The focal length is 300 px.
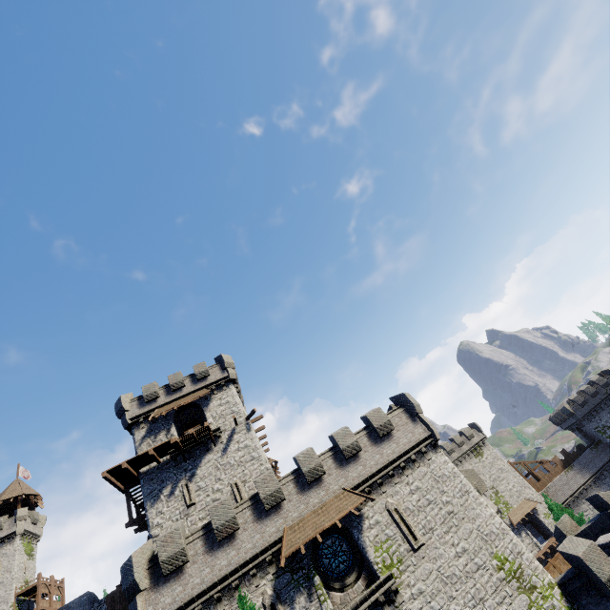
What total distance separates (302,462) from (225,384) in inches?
564

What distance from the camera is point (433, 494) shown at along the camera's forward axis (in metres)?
19.8

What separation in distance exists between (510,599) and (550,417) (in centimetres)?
6038

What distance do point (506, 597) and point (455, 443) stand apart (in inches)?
1621

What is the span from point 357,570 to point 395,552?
7.74 feet

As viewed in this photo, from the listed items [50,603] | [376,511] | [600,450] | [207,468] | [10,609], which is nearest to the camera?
[376,511]

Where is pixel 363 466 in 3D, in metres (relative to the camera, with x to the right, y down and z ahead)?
(3.97, 10.93, 20.64)

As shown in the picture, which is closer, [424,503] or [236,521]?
[236,521]

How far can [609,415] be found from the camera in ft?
172

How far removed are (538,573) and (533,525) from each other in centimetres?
4135

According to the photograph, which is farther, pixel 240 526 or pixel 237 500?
pixel 237 500

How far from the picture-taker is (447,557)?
17500 millimetres

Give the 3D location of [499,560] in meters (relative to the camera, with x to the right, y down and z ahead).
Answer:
(11.11, 14.59, 17.39)

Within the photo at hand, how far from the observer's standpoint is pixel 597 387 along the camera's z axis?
54.2 m

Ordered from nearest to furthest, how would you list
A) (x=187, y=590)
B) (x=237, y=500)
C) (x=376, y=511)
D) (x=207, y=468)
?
(x=187, y=590) < (x=376, y=511) < (x=237, y=500) < (x=207, y=468)

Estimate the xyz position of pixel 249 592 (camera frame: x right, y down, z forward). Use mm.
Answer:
(-2996, 15443, 16391)

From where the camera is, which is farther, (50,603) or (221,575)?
(50,603)

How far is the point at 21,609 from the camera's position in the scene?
42.7 metres

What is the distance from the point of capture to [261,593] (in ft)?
53.7

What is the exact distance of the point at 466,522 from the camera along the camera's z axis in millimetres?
18703

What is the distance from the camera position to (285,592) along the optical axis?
53.8 feet

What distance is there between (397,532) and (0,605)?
59185 millimetres

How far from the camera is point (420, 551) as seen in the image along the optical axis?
1769cm
